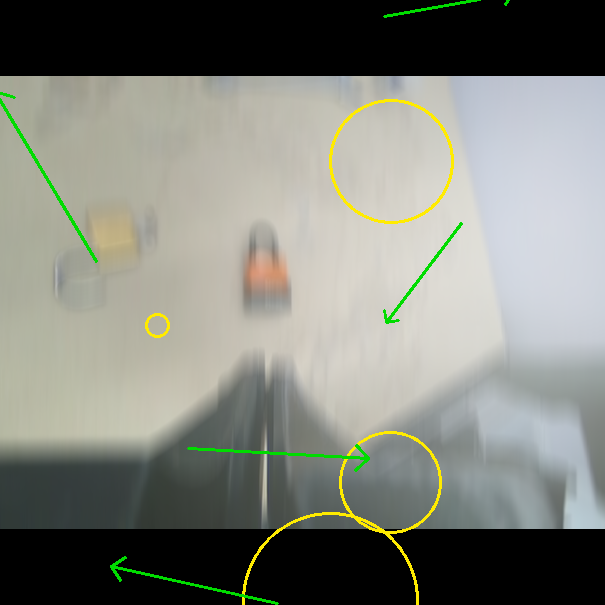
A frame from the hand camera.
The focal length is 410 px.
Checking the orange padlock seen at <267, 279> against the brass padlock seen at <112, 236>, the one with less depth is the brass padlock.
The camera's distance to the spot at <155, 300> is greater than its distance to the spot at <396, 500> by 31 cm.
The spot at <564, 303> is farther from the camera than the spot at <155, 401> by 30 cm.
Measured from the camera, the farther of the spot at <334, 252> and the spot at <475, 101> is the spot at <475, 101>.
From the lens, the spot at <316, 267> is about 44 cm away.
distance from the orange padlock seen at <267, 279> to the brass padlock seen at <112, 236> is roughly 14 cm
